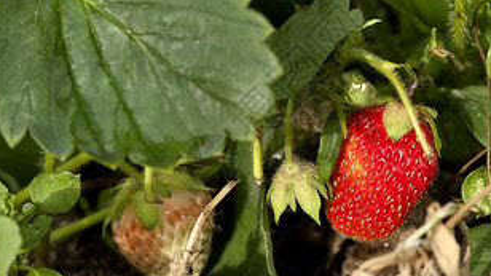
I want to know how far the green leaf at <123, 59> is from the camera. I need it in centimetres. Round it. Just the number.
Answer: 30
Is the strawberry stem at <397, 86> at less than 80cm from the camera?
Answer: Yes.
Distance of the ripe red strawberry at <378, 176> from the lens? I need it in centimetres. Round it. Just the number.
Answer: 33
I'd like to know which is nearer the camera: point <337, 249> or the green calyx at <297, 189>.
Answer: green calyx at <297, 189>
Is the camera more than 10cm away from point <410, 153>?
Answer: Yes.
Give me the depth of the small round leaf at <54, 192>. I need it in centimetres. Round it. Just the number.
Answer: 32
From the camera, how far is point <351, 165>? I need it in centimetres. Round it. Just the number.
Answer: 33
Are the camera and point <469, 80> separated by more than 20cm?
Answer: Yes.
